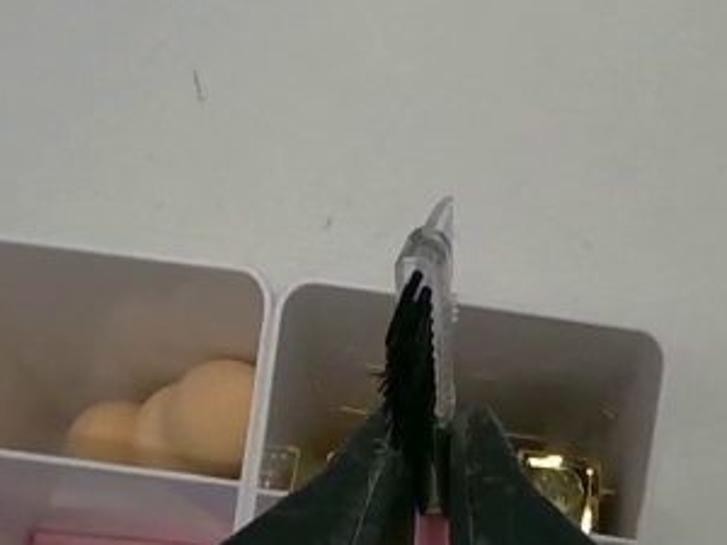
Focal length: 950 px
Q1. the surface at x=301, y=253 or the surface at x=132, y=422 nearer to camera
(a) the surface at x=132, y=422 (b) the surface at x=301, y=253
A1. a

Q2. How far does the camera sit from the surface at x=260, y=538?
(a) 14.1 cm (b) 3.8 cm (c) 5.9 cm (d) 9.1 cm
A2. d

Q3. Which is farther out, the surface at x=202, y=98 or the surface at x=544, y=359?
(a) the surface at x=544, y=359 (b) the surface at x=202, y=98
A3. b

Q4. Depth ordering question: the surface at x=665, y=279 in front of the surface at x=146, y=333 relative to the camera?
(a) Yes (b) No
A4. b

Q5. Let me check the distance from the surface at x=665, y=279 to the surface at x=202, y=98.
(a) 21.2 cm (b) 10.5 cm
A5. a

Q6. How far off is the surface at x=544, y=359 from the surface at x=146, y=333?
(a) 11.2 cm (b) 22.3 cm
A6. a

